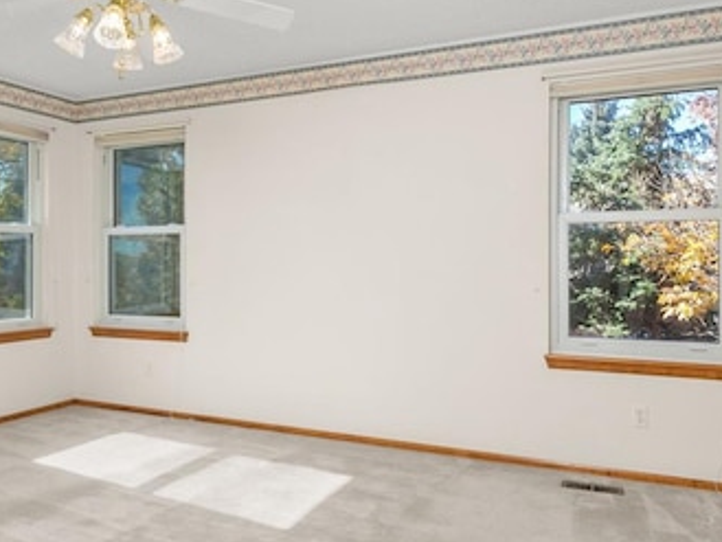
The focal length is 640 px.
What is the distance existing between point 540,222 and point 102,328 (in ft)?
11.2

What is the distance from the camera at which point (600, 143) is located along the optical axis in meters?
3.70

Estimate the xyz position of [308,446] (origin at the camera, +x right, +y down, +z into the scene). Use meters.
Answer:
(-0.35, 1.12, 4.04)

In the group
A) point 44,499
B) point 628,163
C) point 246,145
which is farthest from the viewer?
point 246,145

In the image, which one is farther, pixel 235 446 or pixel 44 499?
pixel 235 446

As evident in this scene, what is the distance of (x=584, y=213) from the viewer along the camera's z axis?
3.70 m

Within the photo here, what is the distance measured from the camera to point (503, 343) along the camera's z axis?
379 centimetres

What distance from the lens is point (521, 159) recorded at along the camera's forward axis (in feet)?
12.3

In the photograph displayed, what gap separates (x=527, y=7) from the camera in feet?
10.9

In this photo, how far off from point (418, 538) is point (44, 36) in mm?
3323

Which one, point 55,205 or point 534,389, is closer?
point 534,389

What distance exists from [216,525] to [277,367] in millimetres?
1672

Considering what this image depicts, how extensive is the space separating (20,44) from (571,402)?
12.6 ft

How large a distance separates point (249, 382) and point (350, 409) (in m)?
0.78

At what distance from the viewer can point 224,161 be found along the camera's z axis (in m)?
4.52

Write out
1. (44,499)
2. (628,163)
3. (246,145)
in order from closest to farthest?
(44,499)
(628,163)
(246,145)

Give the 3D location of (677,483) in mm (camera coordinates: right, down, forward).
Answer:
(1639, 1118, 3480)

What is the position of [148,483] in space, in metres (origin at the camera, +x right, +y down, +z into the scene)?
(-1.13, 1.13, 3.28)

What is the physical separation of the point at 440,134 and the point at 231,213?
5.16ft

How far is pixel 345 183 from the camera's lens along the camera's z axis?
13.7 feet

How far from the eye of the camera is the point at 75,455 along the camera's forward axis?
12.2 ft

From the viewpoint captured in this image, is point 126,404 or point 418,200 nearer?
point 418,200

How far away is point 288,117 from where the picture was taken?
14.2 feet
